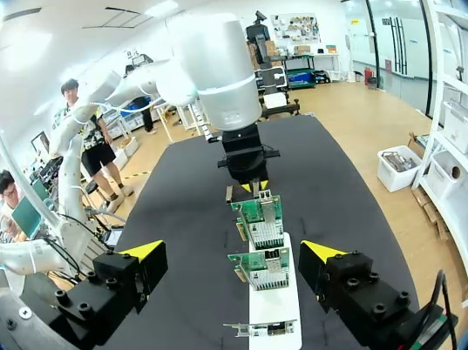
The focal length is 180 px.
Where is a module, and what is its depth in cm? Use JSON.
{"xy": [260, 225], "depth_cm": 25.8}
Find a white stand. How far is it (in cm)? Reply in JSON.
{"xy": [277, 305], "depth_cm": 24.0}
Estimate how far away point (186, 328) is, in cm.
23.2
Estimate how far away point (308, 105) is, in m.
2.465
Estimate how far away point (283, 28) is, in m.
2.512
